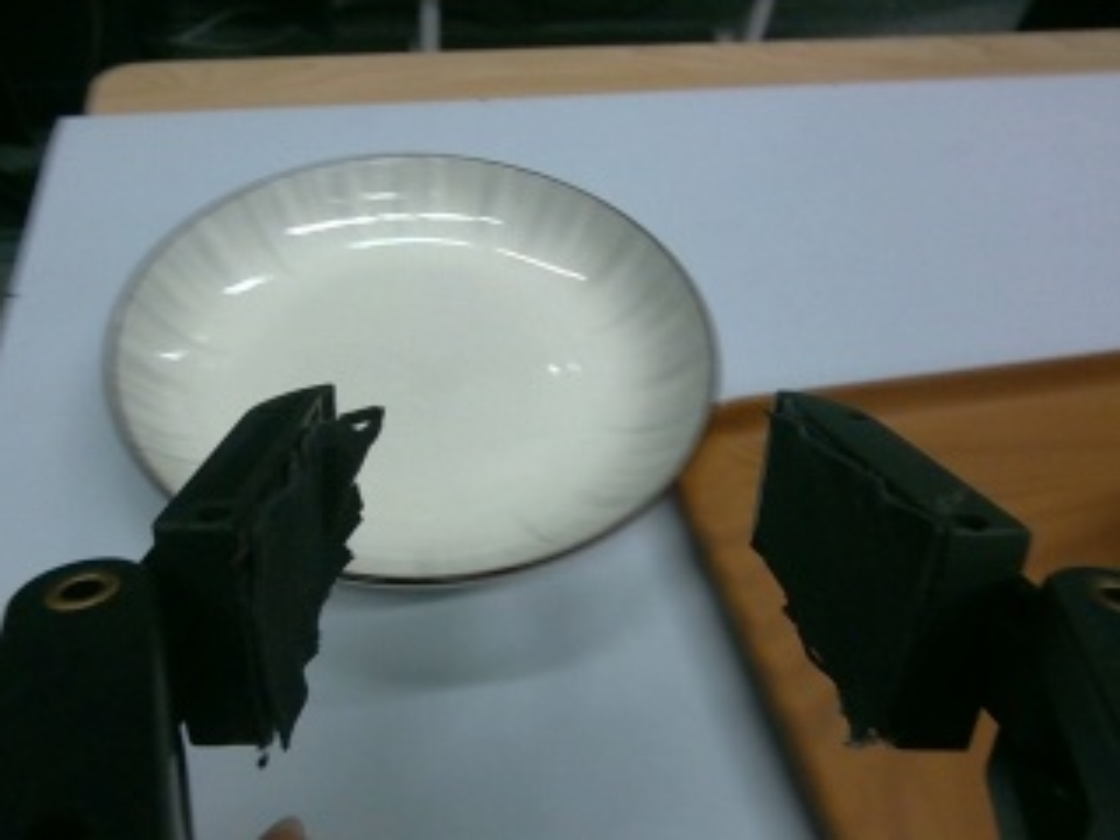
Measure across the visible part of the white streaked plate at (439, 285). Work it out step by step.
Real span ~ 17.5 cm
Opposite edges: (110, 369), (712, 369)
Apparent span = 712 - 110 = 602 px
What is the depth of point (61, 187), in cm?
31.9
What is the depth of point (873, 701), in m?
0.079
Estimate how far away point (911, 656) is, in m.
0.074
